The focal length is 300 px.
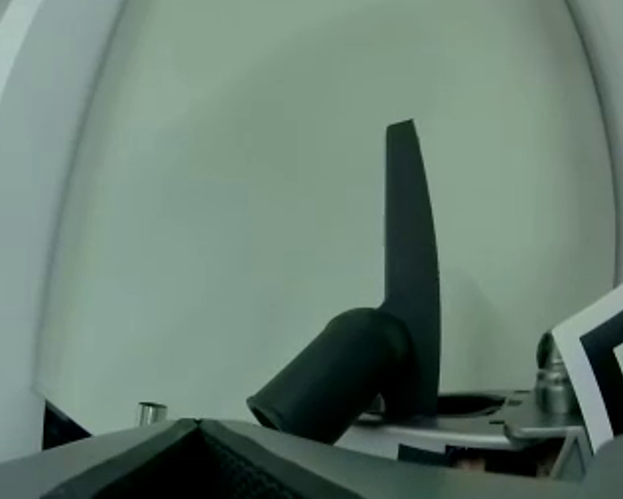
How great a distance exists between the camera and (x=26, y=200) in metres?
0.331

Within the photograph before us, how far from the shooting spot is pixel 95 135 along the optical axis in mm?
435

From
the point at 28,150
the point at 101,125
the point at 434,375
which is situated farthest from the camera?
the point at 101,125

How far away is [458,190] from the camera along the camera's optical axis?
341 mm

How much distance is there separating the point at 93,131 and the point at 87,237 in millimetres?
214

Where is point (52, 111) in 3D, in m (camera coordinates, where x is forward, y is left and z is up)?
(0.357, 0.415, 0.258)

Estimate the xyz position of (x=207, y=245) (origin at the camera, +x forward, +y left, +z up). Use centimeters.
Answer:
(37.1, 13.1, 0.6)

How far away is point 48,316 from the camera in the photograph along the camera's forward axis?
38.4cm

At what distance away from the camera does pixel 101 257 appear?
39.5 cm

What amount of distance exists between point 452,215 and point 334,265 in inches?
5.47

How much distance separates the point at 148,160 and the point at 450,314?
0.449 meters

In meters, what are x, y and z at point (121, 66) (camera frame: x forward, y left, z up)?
(0.451, 0.332, 0.373)

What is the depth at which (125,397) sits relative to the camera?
0.351m

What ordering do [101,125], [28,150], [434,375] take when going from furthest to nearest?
[101,125] → [28,150] → [434,375]

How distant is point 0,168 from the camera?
0.925ft

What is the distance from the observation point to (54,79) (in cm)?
35.0

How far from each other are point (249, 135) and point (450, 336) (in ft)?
1.101

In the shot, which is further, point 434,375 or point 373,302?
point 373,302

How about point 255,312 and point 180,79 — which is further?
point 180,79

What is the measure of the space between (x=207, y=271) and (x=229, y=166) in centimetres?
14.3

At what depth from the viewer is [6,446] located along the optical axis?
11.03 inches

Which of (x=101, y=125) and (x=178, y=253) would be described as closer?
(x=178, y=253)

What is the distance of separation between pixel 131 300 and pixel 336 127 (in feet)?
1.213
